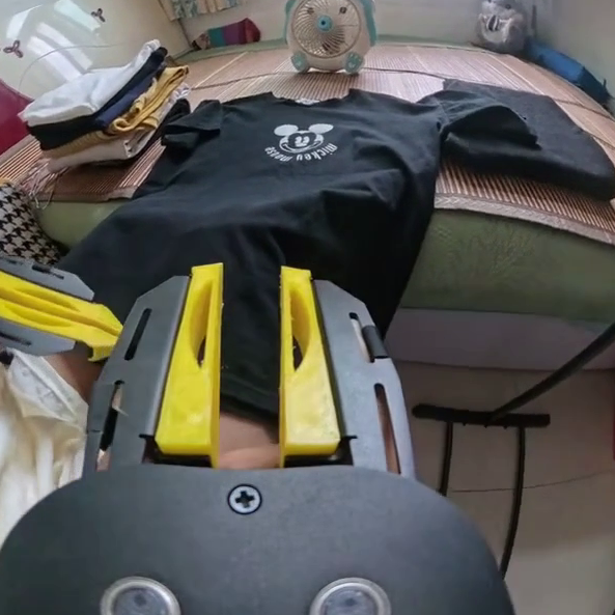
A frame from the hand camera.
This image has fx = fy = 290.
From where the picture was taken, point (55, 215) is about 570mm away.
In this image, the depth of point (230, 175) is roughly 521mm.
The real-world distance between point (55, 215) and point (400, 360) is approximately 1108mm.
